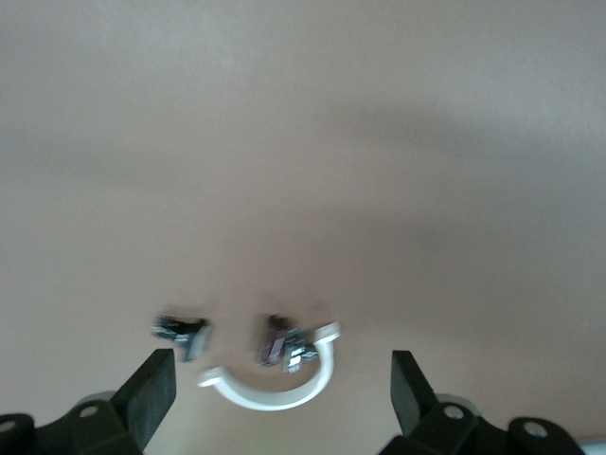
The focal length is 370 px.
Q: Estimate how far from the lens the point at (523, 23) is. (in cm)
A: 34.0 centimeters
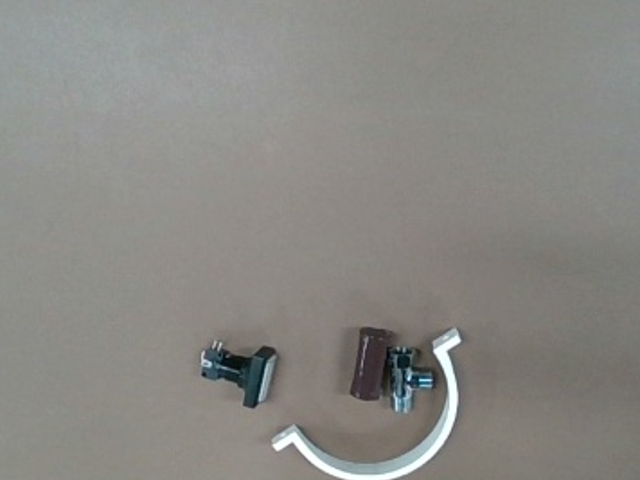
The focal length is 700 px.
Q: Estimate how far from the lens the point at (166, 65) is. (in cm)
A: 60.6 centimeters
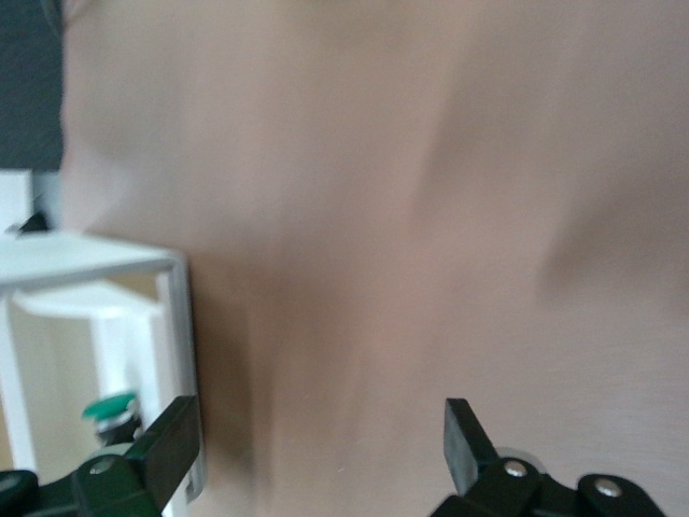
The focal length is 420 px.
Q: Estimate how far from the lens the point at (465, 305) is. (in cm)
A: 22.2 centimeters
